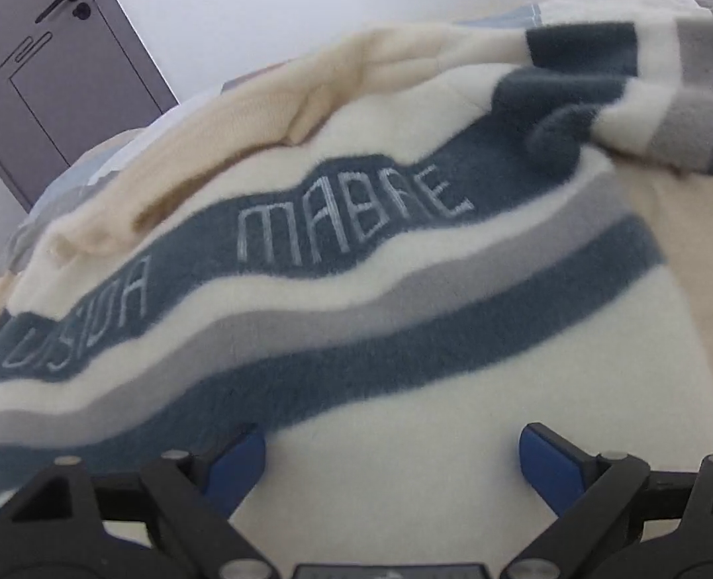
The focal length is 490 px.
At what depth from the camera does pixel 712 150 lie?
0.677 ft

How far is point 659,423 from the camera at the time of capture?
14.7 centimetres

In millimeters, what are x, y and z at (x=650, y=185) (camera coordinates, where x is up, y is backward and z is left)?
(58, -226, -155)

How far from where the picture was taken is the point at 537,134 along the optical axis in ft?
0.837

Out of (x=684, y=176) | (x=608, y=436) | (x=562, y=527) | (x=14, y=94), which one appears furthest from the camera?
(x=14, y=94)

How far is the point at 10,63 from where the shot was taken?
1.139m

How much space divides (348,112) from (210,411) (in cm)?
24.3

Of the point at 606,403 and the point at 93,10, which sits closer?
the point at 606,403

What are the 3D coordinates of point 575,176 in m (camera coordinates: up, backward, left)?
(0.057, -0.224, -0.108)

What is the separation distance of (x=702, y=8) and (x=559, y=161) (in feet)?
1.085

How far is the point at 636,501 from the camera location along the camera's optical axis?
0.240 feet

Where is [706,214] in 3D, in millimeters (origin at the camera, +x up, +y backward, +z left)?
(40, -199, -172)

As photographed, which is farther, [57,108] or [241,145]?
[57,108]

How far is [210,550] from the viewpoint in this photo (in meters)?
0.061

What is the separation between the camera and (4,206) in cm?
148.7

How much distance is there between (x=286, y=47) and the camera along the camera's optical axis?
3.487 ft

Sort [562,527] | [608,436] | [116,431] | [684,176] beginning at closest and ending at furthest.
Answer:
[562,527] → [608,436] → [116,431] → [684,176]

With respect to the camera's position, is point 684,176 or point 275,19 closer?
point 684,176

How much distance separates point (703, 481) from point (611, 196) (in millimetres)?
167

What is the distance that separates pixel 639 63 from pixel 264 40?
98.4cm

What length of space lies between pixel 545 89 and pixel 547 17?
24.2 cm

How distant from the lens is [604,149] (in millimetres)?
242

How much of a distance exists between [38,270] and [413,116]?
0.335 metres
